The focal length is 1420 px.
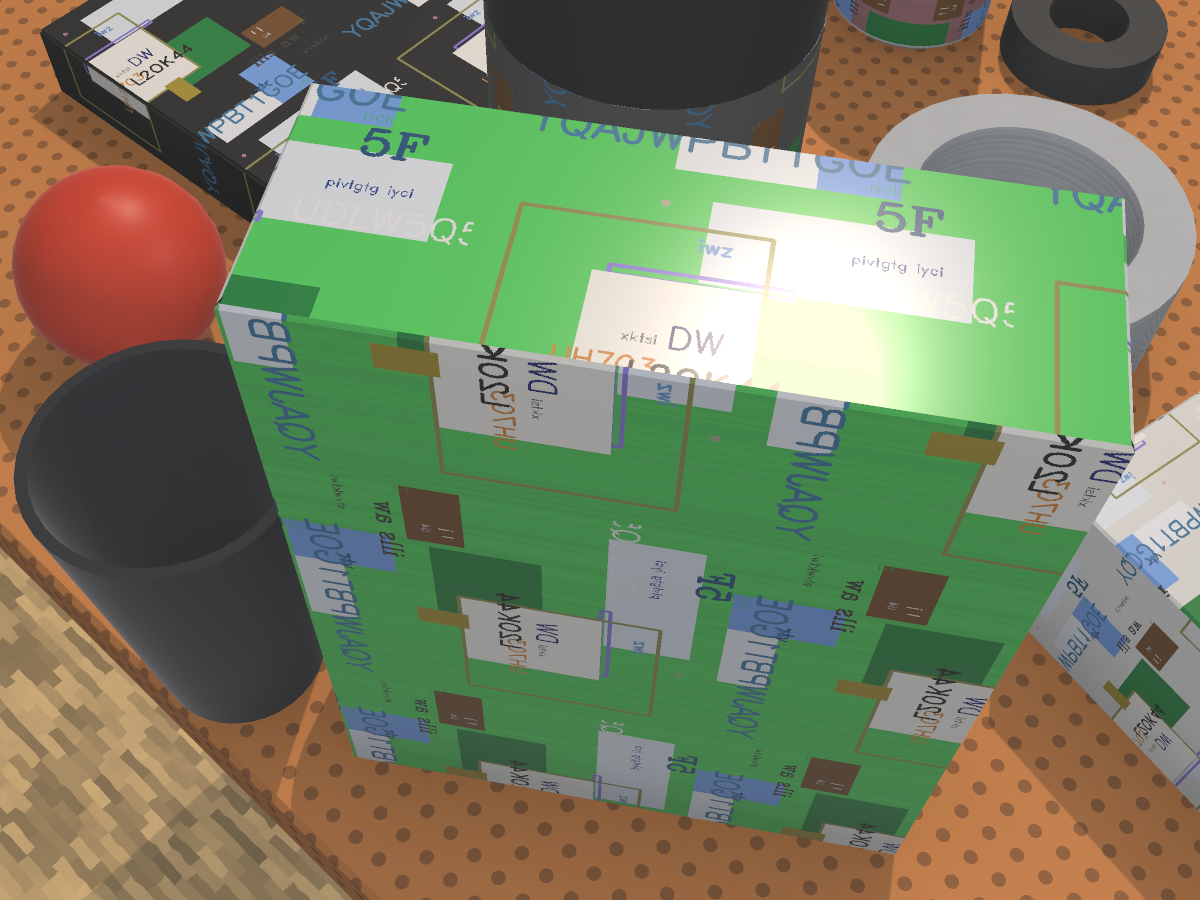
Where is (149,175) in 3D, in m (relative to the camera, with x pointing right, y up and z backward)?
(-0.144, 0.088, -0.455)

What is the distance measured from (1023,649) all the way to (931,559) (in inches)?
7.22

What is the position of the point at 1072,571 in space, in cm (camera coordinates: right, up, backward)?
(13.4, -3.4, -40.2)

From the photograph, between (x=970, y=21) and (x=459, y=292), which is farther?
(x=970, y=21)

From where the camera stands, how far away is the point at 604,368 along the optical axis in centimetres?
23.7

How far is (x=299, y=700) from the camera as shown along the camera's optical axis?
0.419 m

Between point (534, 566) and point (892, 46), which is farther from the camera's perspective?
point (892, 46)

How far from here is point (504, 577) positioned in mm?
303

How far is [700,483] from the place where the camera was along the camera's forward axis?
0.260 metres

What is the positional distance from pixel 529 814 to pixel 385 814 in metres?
0.040

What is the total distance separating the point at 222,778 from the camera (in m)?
1.350

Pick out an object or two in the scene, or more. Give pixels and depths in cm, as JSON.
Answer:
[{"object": "ball", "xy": [117, 262], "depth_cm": 43.5}, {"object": "cup", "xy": [168, 498], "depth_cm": 39.8}]

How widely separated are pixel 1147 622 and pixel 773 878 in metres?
0.123

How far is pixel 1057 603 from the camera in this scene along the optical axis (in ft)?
1.363

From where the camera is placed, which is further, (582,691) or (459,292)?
(582,691)

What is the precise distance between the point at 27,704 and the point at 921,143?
3.860 feet

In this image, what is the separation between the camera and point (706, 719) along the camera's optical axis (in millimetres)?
344

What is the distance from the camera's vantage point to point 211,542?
0.419 meters
